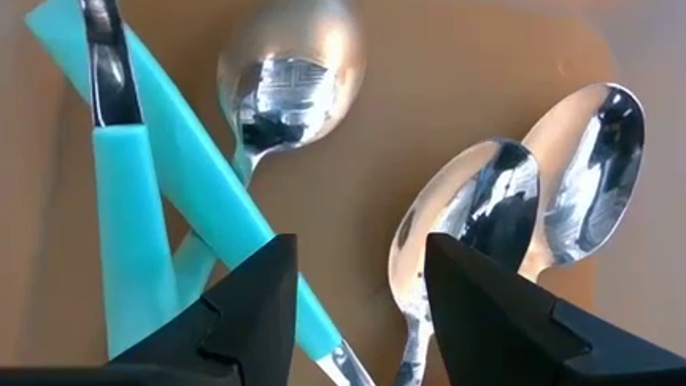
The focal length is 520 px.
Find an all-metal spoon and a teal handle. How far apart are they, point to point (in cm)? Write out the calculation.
All-metal spoon: pixel (586, 137), depth ≈ 14.2 cm
Teal handle: pixel (138, 278), depth ≈ 10.2 cm
Offset across the image ≈ 11.3 cm
Depth offset = 14.2 − 10.2 = 4.0 cm
Distance = √(offset across the image² + depth offset²) = √(11.3² + 4.0²) = 12.0 cm
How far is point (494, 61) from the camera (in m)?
0.167
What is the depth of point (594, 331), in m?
0.067
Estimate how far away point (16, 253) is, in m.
0.141
